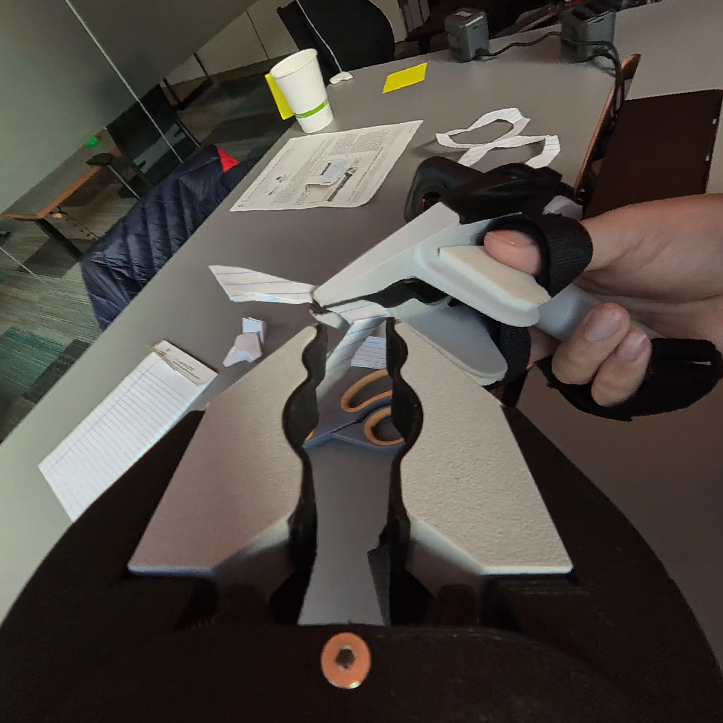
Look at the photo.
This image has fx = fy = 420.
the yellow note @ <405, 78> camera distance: 812mm
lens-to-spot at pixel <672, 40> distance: 572mm
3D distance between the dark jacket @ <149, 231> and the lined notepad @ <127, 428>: 654mm
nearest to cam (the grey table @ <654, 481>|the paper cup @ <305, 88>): The grey table
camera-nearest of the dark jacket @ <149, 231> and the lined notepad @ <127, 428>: The lined notepad
